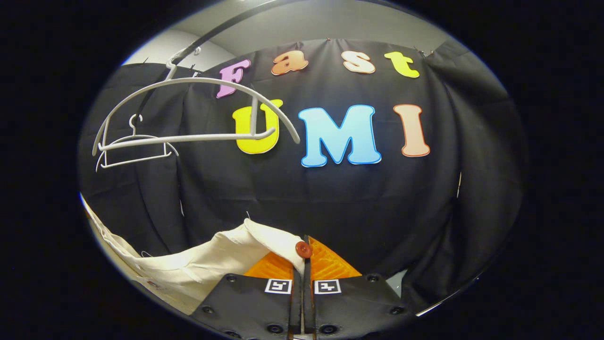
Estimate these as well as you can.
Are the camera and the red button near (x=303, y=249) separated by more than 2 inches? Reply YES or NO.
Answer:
YES
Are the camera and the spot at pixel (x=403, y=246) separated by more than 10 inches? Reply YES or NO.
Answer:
YES
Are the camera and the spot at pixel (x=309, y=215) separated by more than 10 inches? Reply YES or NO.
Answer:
YES
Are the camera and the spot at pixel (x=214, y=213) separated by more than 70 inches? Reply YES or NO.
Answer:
NO
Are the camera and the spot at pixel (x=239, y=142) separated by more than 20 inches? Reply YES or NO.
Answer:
YES
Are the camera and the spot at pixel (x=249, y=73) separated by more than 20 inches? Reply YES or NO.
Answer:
YES
